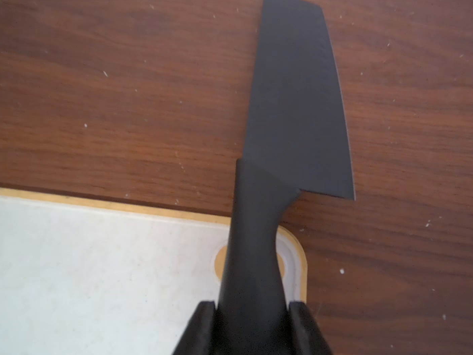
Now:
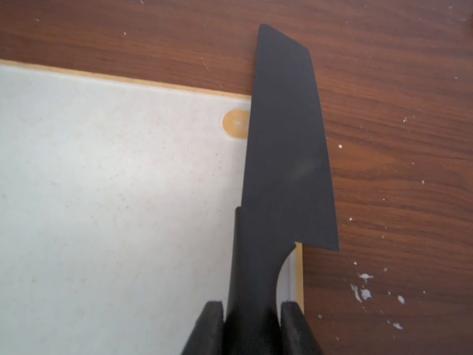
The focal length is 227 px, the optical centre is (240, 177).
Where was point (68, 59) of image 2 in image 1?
[22, 172]
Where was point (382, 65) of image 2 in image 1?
[404, 140]
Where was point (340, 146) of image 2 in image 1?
[342, 274]
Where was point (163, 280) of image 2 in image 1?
out of view
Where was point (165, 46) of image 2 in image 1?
[133, 140]
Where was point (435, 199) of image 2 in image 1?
[457, 347]
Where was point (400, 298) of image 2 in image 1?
out of view
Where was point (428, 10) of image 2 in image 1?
out of view
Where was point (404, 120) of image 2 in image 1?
[427, 226]
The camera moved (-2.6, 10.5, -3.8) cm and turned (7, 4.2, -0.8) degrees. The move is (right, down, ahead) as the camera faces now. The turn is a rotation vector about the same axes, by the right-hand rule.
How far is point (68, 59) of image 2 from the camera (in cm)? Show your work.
Same point in image 1: (22, 172)
Lens distortion: small, but non-square pixels can throw off triangulation
Depth by eye: about 18.9 cm
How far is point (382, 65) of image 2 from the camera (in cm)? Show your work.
Same point in image 1: (404, 140)
Lens distortion: small, but non-square pixels can throw off triangulation
Depth by eye: about 23.6 cm
